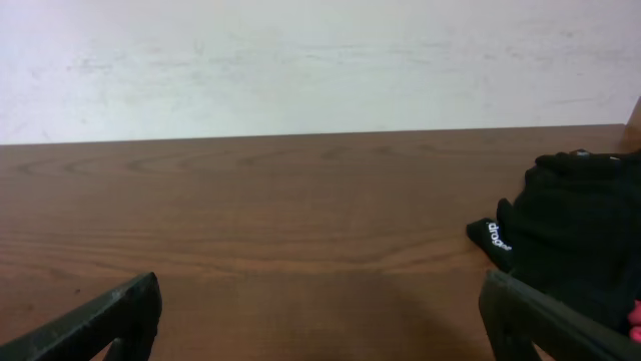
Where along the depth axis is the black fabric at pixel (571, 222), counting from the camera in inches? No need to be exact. Around 12 inches
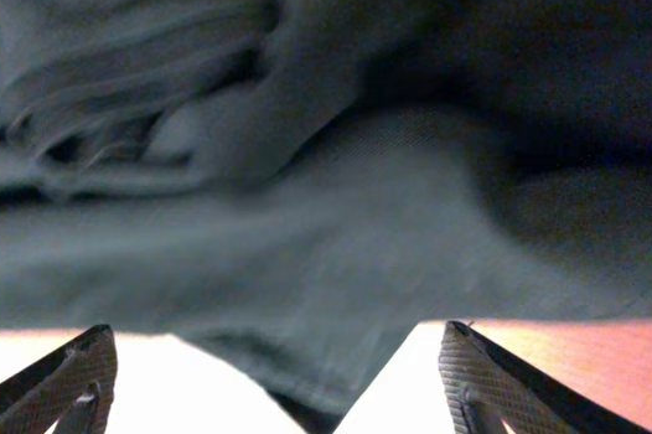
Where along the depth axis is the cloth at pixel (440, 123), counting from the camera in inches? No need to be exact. Around 5 inches
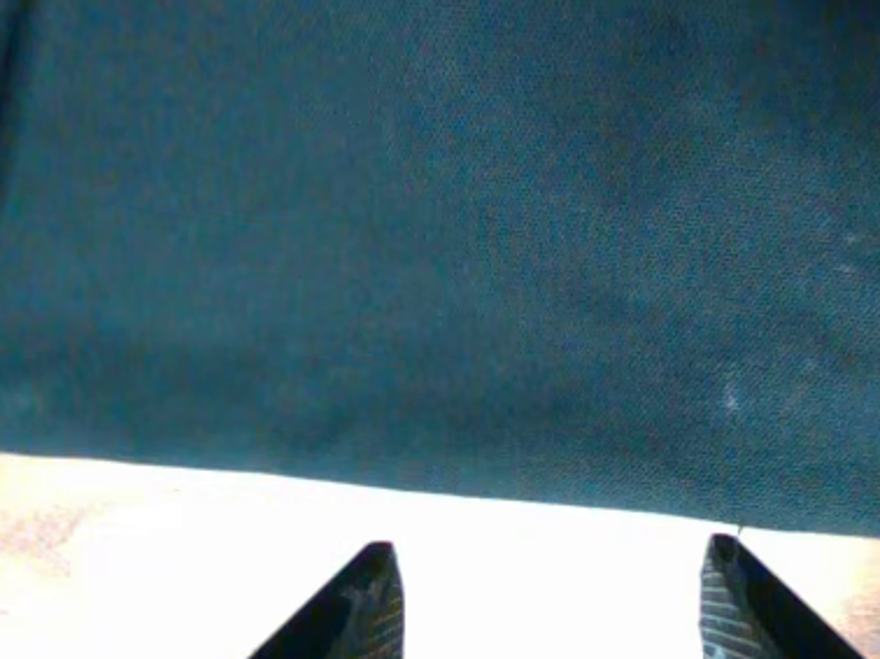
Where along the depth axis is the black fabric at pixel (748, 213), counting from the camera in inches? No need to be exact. Around 5 inches
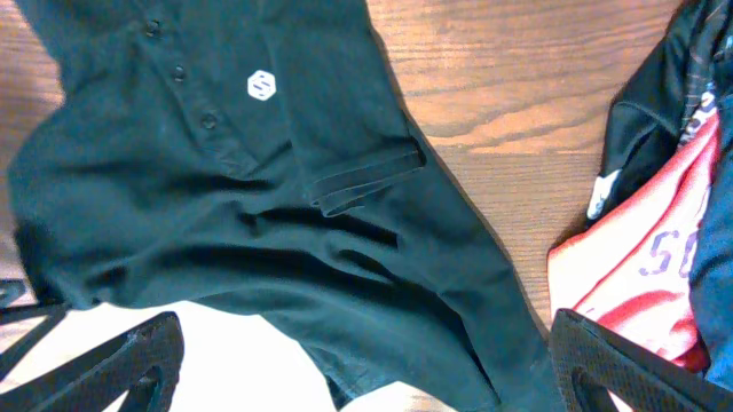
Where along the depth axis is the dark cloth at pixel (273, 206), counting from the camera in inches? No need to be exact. Around 13 inches
